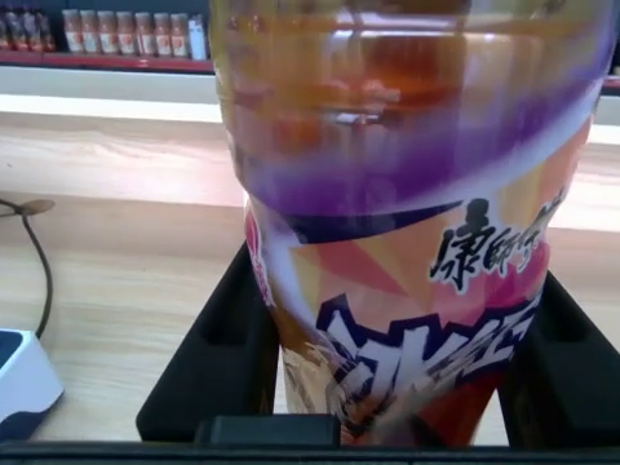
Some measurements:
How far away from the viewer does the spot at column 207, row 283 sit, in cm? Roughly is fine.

Approx. 47 centimetres

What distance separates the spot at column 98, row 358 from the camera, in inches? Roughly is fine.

Approx. 16 inches

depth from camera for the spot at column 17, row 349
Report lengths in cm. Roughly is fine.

Approx. 31 centimetres

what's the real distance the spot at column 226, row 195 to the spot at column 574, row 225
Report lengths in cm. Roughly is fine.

Approx. 46 centimetres

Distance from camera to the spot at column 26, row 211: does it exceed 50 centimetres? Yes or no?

Yes

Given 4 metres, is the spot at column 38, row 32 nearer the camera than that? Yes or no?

Yes

